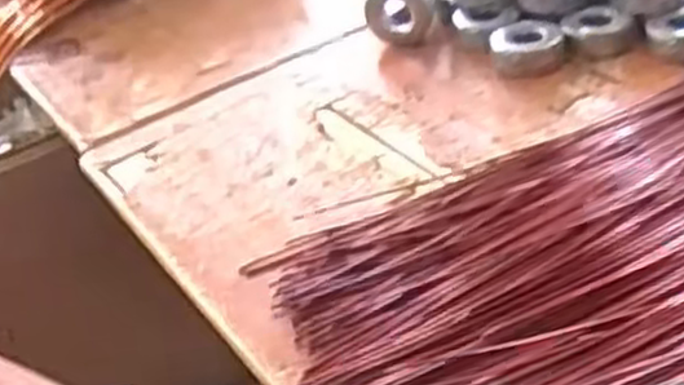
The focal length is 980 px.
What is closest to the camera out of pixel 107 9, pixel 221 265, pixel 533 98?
pixel 221 265

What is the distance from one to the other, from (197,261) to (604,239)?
0.24 metres

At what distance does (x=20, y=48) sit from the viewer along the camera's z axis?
94.1 centimetres

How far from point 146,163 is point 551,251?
323 mm

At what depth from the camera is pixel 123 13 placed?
953mm

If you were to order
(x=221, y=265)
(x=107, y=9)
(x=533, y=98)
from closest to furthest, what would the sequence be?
(x=221, y=265) → (x=533, y=98) → (x=107, y=9)

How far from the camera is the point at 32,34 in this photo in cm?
94.9

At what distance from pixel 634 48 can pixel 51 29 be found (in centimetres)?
54.0

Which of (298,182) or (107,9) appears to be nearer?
(298,182)

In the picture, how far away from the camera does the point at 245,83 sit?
77.7cm

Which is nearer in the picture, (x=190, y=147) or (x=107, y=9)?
(x=190, y=147)

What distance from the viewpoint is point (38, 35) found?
3.063 feet

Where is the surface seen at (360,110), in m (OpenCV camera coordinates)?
(0.014, -0.059, 0.711)

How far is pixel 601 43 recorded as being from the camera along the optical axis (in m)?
0.70

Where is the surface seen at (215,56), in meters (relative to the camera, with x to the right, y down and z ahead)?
(-0.103, -0.110, 0.814)

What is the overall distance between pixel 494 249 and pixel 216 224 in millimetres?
190

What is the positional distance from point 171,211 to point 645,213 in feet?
1.01

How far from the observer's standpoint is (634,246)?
20.23 inches

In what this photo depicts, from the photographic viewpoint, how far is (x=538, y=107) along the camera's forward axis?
0.67m

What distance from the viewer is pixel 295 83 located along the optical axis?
76.7 centimetres

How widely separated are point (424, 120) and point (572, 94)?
103 mm

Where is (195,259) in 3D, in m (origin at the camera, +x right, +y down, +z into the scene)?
(-0.090, 0.041, 0.606)
